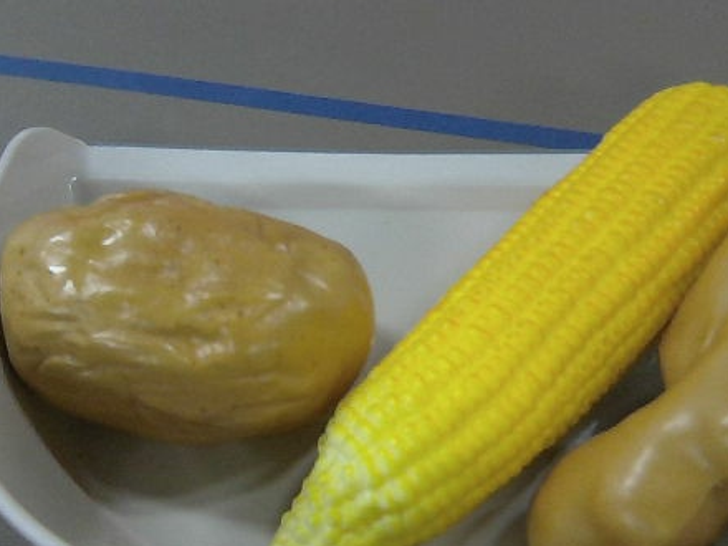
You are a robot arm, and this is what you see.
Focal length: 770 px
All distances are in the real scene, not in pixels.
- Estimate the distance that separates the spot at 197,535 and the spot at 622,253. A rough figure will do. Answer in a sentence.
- From the spot at 197,535 to the spot at 622,253 it is 0.13 meters.
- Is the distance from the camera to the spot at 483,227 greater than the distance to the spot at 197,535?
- yes
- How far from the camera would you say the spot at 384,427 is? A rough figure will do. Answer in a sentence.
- The distance from the camera to the spot at 384,427 is 0.17 meters.
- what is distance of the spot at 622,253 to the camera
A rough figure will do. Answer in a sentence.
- The z-distance from the camera to the spot at 622,253 is 0.19 meters.
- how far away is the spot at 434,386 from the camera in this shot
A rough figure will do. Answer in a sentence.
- The range from the camera to the spot at 434,386 is 0.17 meters.
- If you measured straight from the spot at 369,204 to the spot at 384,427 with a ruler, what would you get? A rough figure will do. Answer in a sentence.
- The real-world distance between the spot at 369,204 and the spot at 384,427 is approximately 0.10 meters.
